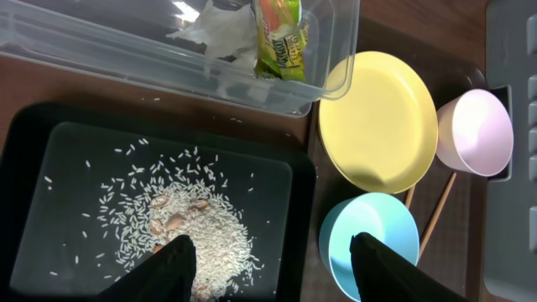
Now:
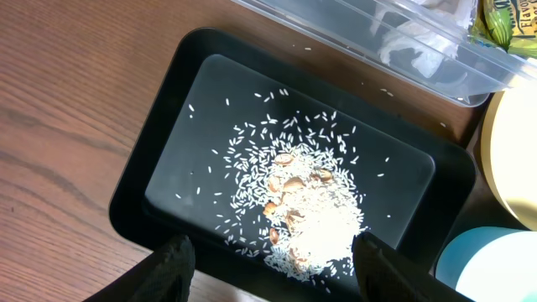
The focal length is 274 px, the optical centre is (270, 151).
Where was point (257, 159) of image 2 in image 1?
[133, 209]
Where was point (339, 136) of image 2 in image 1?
[205, 166]
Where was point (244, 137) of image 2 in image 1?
[114, 192]
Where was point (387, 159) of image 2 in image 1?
[252, 175]
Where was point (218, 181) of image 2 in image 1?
[97, 243]
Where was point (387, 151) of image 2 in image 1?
[250, 168]
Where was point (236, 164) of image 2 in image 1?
[112, 220]
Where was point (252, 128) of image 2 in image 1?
[121, 182]
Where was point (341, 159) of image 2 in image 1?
[212, 186]
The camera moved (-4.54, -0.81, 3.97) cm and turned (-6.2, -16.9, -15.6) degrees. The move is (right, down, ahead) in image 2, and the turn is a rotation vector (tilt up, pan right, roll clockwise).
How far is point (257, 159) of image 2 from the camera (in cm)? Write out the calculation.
In image 1: (133, 209)
Lens distortion: small
Without the rotation = (133, 209) rotated by (6.2, 16.9, 15.6) degrees = (218, 150)
Parallax in x = 218 - 257 = -39 px
Pixels from centre = 218 - 270 = -52 px
Depth = (focal length * move right - pixels from centre * move ahead) / parallax = (274 * (-4.54) - (-52) * 3.97) / (-39) = (-1243.96 - (-206.44)) / (-39) = -1037.52 / (-39) = 26.6 cm
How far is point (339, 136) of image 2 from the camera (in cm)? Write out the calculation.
In image 1: (205, 166)
Lens distortion: small
Without the rotation = (205, 166) rotated by (6.2, 16.9, 15.6) degrees = (288, 130)
Parallax in x = 288 - 339 = -51 px
Pixels from centre = 288 - 270 = 18 px
Depth = (focal length * move right - pixels from centre * move ahead) / parallax = (274 * (-4.54) - 18 * 3.97) / (-51) = (-1243.96 - 71.46) / (-51) = -1315.42 / (-51) = 25.8 cm
